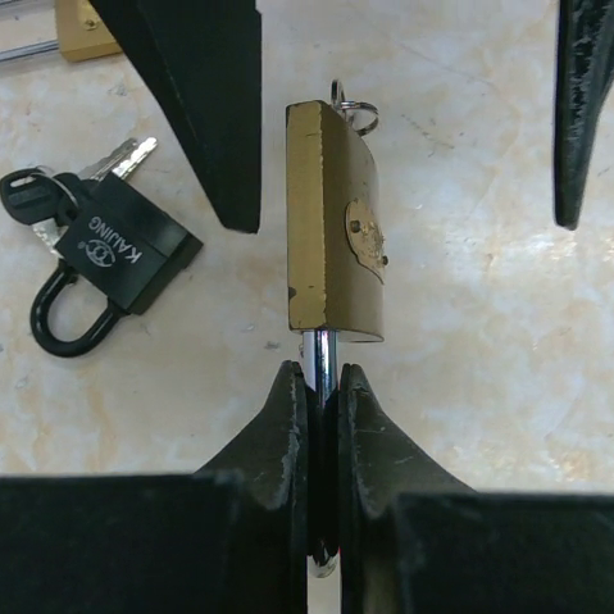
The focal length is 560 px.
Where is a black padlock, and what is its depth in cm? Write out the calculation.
Pixel: (127, 249)
Edges: (40, 345), (153, 204)
Apparent size = √((153 − 40)² + (345 − 204)²) = 181 px
Actual size ≈ 8.7 cm
Depth = focal length × actual size ÷ apparent size = 560 × 8.7 ÷ 181 = 26.9 cm
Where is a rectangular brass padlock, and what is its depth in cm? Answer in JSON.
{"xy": [335, 233], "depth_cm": 12.1}
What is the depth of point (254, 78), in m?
0.161
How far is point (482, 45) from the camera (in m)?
0.286
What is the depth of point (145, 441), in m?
0.260
